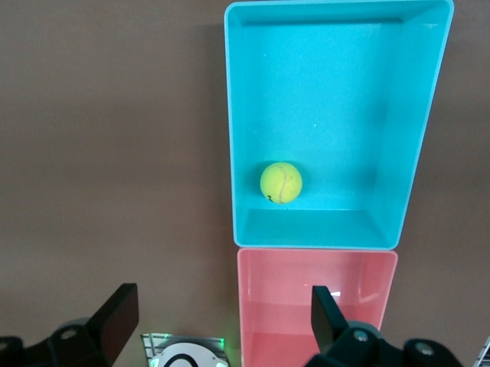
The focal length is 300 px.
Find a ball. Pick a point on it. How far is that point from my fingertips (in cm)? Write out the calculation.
Where the fingertips would meet: at (227, 292), depth ≈ 16.4 cm
Ball: at (281, 182), depth ≈ 44.4 cm
Ahead = object depth - fingertip depth = 44.4 - 16.4 = 28.0 cm
Right of the fingertips ≈ 6.2 cm
Down from the fingertips ≈ -6.3 cm
Distance = √(ahead² + right² + down²) = √(28.0² + 6.2² + (-6.3)²) = 29.4 cm
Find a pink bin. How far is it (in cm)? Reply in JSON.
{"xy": [277, 294], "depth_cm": 61.1}
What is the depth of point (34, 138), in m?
0.498
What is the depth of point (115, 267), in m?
0.607
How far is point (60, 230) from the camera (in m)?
0.576
